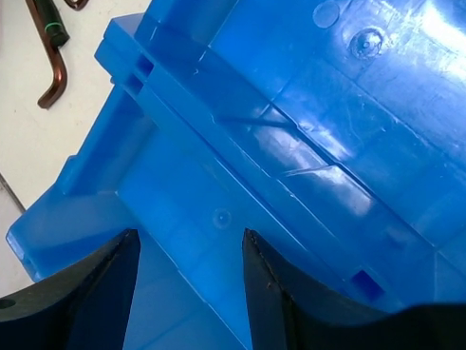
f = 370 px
the green-marked screwdriver sideways distance from gripper	left by 135 mm
Euclidean distance to the blue bin located at column 321, row 107 from fingertips	141 mm
required lateral move for the brown hex key located at column 57, row 88	left
